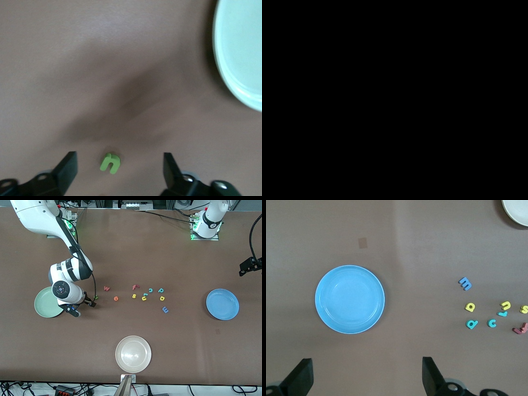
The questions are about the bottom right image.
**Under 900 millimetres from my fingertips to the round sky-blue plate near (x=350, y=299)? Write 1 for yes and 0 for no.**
1

